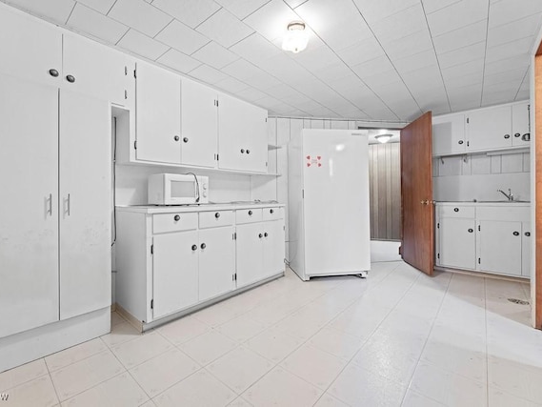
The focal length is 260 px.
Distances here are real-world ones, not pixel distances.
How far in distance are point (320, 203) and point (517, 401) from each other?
227 cm

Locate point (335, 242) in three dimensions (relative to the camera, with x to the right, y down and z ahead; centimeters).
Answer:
(82, 50, 334)

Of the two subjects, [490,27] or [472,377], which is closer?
[472,377]

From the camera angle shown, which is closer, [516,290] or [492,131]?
[516,290]

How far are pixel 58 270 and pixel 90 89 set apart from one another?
4.61 ft

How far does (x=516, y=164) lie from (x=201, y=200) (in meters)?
4.35

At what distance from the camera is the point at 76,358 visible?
1649 millimetres

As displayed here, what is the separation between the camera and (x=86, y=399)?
4.29ft

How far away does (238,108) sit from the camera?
3.17 meters

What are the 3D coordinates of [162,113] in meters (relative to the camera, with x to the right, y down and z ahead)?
(-1.04, -0.85, 2.42)

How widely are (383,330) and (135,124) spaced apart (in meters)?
2.68

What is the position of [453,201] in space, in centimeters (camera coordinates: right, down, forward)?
(277, -3, 406)

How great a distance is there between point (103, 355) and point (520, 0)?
12.0 feet

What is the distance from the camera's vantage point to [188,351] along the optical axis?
69.2 inches

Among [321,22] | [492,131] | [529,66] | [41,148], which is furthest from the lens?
[492,131]

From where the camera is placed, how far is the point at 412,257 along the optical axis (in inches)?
155

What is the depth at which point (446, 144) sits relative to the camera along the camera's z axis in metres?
4.06

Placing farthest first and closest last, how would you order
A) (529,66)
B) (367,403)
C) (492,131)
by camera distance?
(492,131) → (529,66) → (367,403)

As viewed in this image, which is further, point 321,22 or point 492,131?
point 492,131

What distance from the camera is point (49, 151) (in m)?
1.68

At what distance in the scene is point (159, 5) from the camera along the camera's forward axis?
1.75 metres

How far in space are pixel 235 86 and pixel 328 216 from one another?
1.95 m

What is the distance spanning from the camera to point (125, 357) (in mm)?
1671
